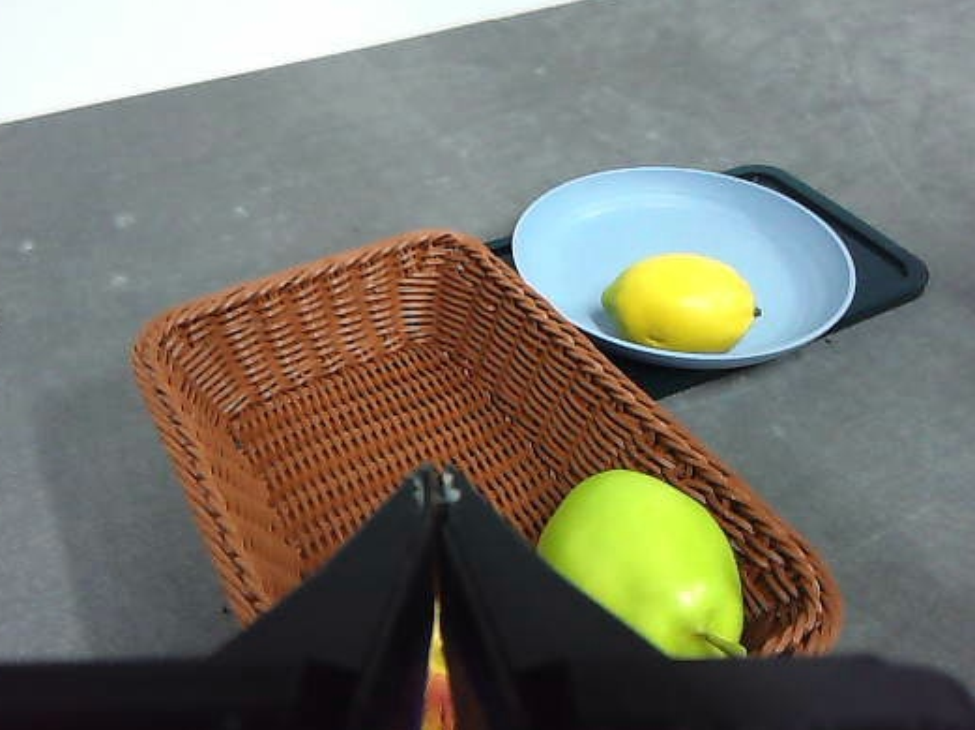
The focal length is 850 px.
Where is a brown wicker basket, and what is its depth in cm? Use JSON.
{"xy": [330, 380], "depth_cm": 46.7}
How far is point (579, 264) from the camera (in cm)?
55.6
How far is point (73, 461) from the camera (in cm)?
44.1
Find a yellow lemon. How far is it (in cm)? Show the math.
Pixel: (682, 300)
Edge pixels: (603, 303), (755, 303)
Size in the image = 755 - 603 = 152 px
Physical size ~ 8.0 cm
Distance from the camera = focal length * physical size / size in the image = 850 * 8.0 / 152 = 44.7 cm
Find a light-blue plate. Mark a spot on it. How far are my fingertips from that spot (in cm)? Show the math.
Where the fingertips would meet: at (435, 495), depth ~ 13.3 cm
Light-blue plate: at (777, 231), depth ~ 56.2 cm
Ahead = object depth - fingertip depth = 56.2 - 13.3 = 42.9 cm
Right of the fingertips ~ 22.5 cm
Down from the fingertips ~ -8.8 cm
Distance = sqrt(ahead**2 + right**2 + down**2) = sqrt(42.9**2 + 22.5**2 + (-8.8)**2) = 49.2 cm
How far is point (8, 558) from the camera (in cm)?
39.6
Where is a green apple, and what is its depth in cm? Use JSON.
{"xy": [644, 560], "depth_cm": 29.3}
